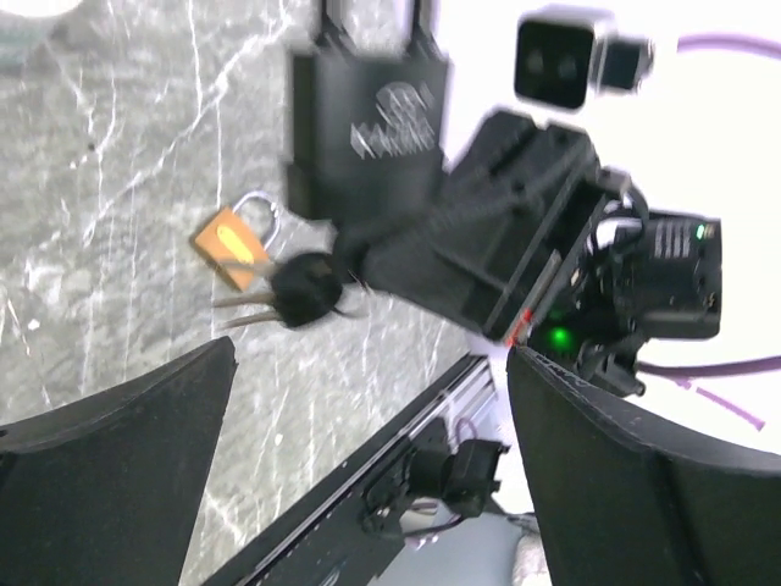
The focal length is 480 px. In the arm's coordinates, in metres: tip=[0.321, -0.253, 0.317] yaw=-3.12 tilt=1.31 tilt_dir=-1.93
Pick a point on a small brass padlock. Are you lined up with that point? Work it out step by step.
Small brass padlock: pixel (226, 241)
Spot straight below the gripper: (27, 377)
Error right in the image ≈ 0.128 m
Error up in the image ≈ 0.131 m
Image right, in the arm's axes = (cos(yaw), sin(yaw)) = (cos(-3.12), sin(-3.12)) = (-1.000, -0.022)
Image up, in the arm's axes = (-sin(yaw), cos(yaw)) = (0.022, -1.000)
Move = error right × image right + error up × image up = 0.128 × (-1.000, -0.022) + 0.131 × (0.022, -1.000) = (-0.125, -0.134) m
New position = tip + move = (0.321, -0.253) + (-0.125, -0.134) = (0.196, -0.387) m
Distance to move = √((-0.125)² + (-0.134)²) = 0.183 m
Lined up (within 0.02 m)? 0.183 ≥ 0.02, so no
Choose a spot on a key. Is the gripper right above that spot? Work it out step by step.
Key: pixel (305, 292)
Spot straight below the gripper: (27, 377)
Error right in the image ≈ 0.000 m
Error up in the image ≈ 0.023 m
Image right, in the arm's axes = (cos(yaw), sin(yaw)) = (cos(-3.12), sin(-3.12)) = (-1.000, -0.022)
Image up, in the arm's axes = (-sin(yaw), cos(yaw)) = (0.022, -1.000)
Move = error right × image right + error up × image up = 0.000 × (-1.000, -0.022) + 0.023 × (0.022, -1.000) = (0.001, -0.023) m
New position = tip + move = (0.321, -0.253) + (0.001, -0.023) = (0.322, -0.276) m
Distance to move = √(0.001² + (-0.023)²) = 0.023 m
Lined up (within 0.02 m)? 0.023 ≥ 0.02, so no
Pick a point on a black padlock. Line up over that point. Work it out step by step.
Black padlock: pixel (367, 110)
Spot straight below the gripper: (27, 377)
Error right in the image ≈ -0.026 m (as if seen from straight overhead; perspective puts the point's pixel right of the landing spot)
Error up in the image ≈ 0.064 m
Image right, in the arm's axes = (cos(yaw), sin(yaw)) = (cos(-3.12), sin(-3.12)) = (-1.000, -0.022)
Image up, in the arm's axes = (-sin(yaw), cos(yaw)) = (0.022, -1.000)
Move = error right × image right + error up × image up = -0.026 × (-1.000, -0.022) + 0.064 × (0.022, -1.000) = (0.027, -0.063) m
New position = tip + move = (0.321, -0.253) + (0.027, -0.063) = (0.348, -0.316) m
Distance to move = √(0.027² + (-0.063)²) = 0.069 m
Already lined up (within 0.02 m)? 0.069 ≥ 0.02, so no
